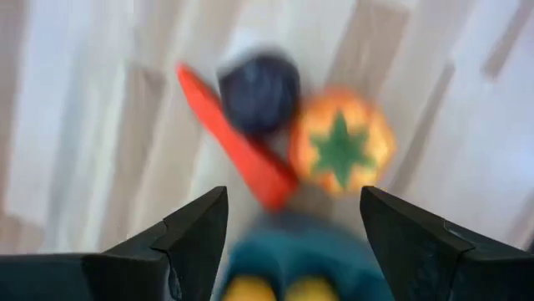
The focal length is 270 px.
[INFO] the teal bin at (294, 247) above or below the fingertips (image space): below
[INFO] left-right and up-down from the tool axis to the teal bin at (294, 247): right: 1.4 centimeters / down: 12.3 centimeters
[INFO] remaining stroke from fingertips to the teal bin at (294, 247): 12.3 centimeters
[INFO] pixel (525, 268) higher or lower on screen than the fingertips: lower
